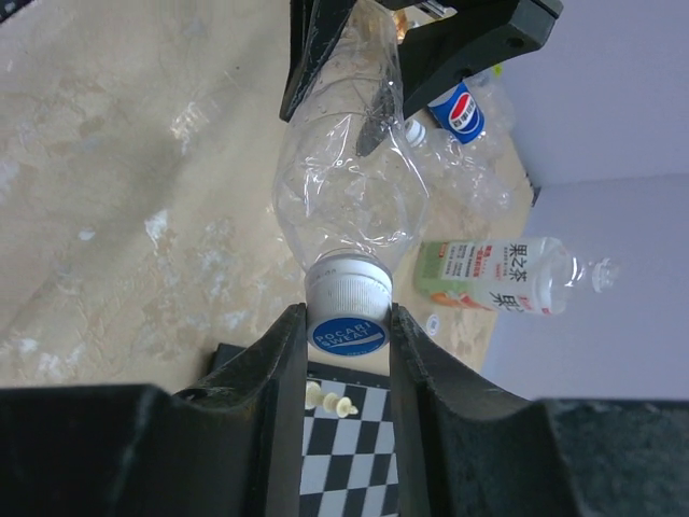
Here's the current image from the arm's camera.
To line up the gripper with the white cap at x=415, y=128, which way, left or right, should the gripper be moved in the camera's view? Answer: right
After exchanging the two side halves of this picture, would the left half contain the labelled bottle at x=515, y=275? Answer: yes
